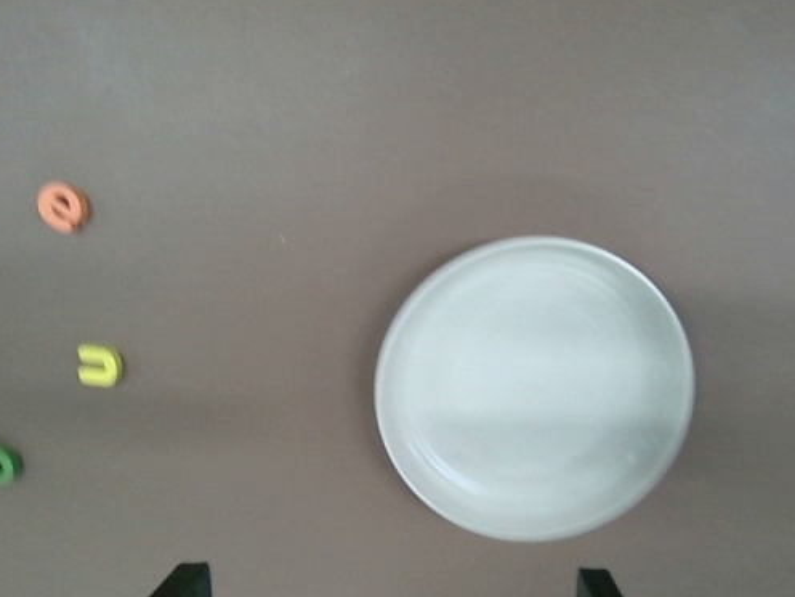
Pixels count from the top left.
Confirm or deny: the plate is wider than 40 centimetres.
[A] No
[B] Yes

[A] No

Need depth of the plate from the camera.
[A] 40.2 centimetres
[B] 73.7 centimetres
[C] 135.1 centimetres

[A] 40.2 centimetres

